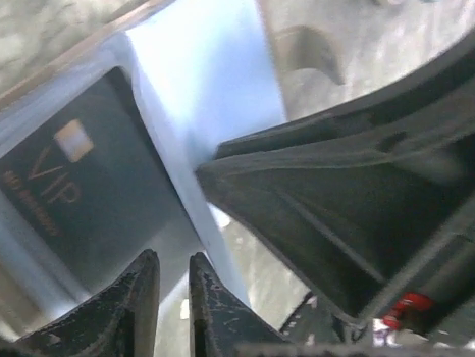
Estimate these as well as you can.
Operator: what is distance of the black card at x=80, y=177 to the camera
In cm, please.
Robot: approx. 15.0 cm
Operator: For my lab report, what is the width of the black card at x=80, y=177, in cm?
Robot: approx. 5.3 cm
